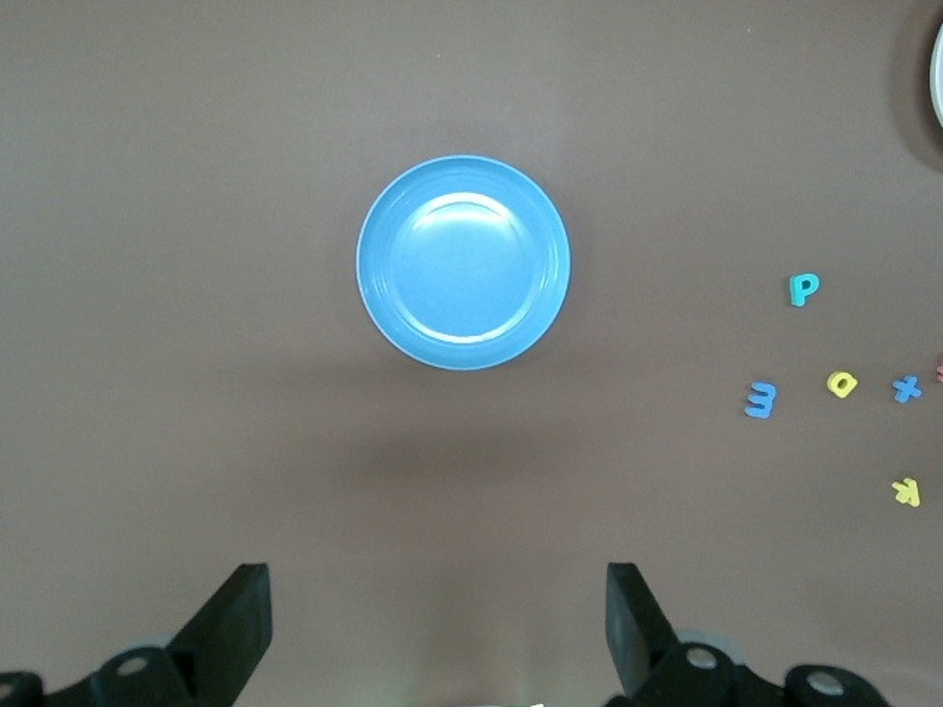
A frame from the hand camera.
is the blue plate thinner than 8 centimeters across
Return a boolean.
Answer: False
